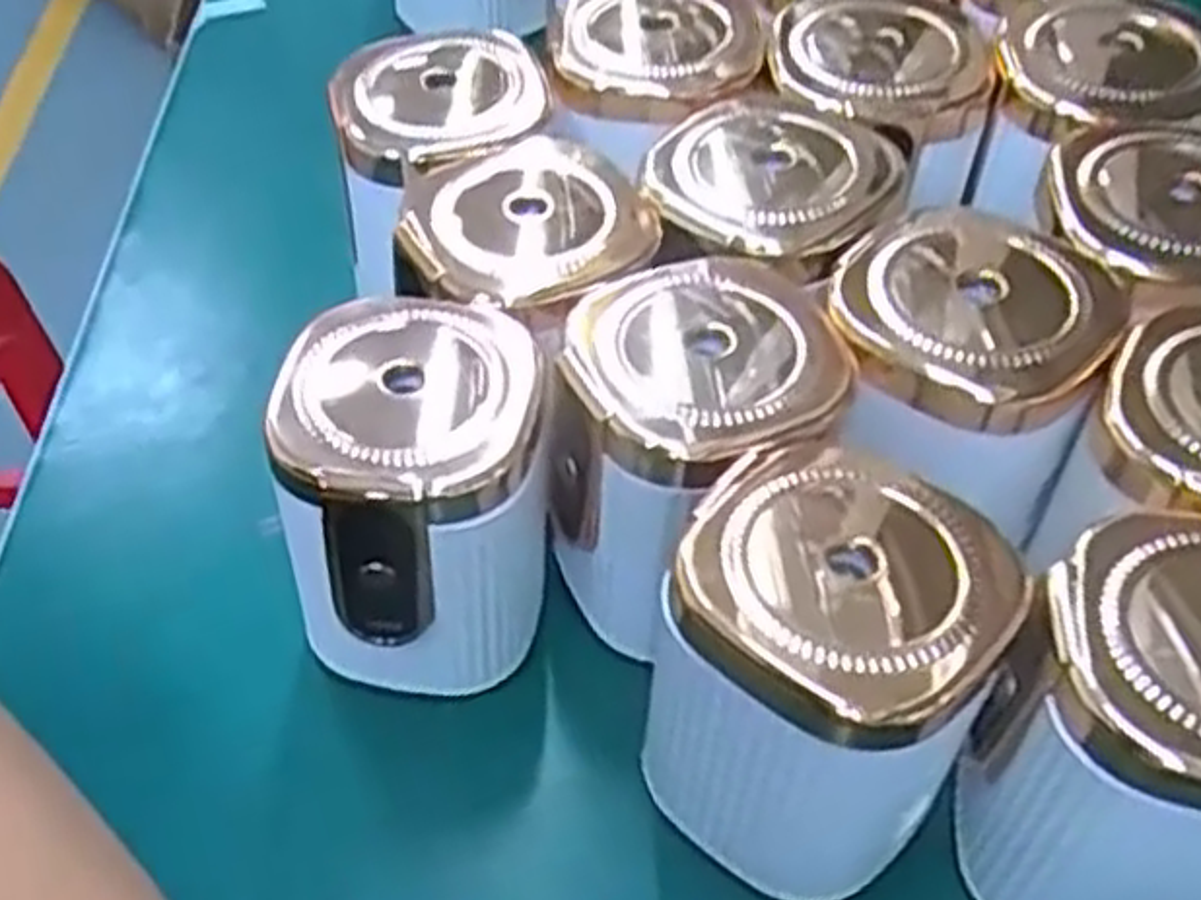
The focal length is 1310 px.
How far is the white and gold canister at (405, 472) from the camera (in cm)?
28.6
